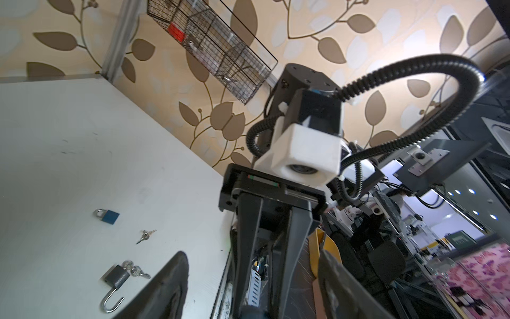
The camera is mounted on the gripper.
Question: If the camera panned right, would the black padlock at (115, 278)'s distance from the centre of the view grow?
[a] no
[b] yes
Answer: [b]

Question: Splitting the photo into two halves along a vertical line through the gripper, is the small blue padlock at (107, 215) found in the left or right part?
[a] left
[b] right
Answer: [a]

